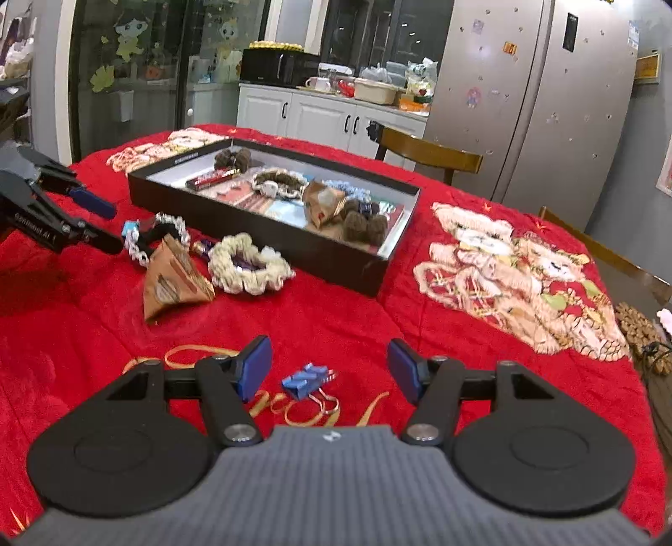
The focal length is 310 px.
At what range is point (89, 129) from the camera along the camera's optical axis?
3.792ft

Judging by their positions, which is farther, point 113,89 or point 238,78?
point 238,78

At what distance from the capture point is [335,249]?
24.9 cm

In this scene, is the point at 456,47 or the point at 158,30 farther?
the point at 158,30

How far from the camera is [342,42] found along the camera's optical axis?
77.41 inches

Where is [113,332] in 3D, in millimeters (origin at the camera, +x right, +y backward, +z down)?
(-155, -178, 47)

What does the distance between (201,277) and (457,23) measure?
4.741ft

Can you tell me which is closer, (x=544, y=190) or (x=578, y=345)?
(x=578, y=345)

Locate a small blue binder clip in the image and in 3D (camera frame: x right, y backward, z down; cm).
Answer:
(307,380), at (-1.5, -17.4, 6.6)

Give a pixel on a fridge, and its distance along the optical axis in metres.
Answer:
(534, 93), 0.983 metres

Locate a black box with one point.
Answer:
[269, 235]

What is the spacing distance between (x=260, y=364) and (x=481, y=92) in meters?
1.43

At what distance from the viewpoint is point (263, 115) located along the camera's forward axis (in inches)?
76.47

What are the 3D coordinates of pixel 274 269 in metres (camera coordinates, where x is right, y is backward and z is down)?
(-0.046, -0.244, 0.002)

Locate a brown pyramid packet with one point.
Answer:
(172,279)

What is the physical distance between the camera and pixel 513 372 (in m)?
0.08

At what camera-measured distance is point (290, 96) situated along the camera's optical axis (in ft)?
5.92

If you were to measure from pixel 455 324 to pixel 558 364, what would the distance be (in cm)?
11.1

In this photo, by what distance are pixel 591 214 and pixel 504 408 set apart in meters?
1.63

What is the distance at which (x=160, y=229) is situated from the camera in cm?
27.2

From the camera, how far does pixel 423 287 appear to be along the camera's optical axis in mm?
285

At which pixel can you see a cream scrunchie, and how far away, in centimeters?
[248, 263], 25.6 centimeters
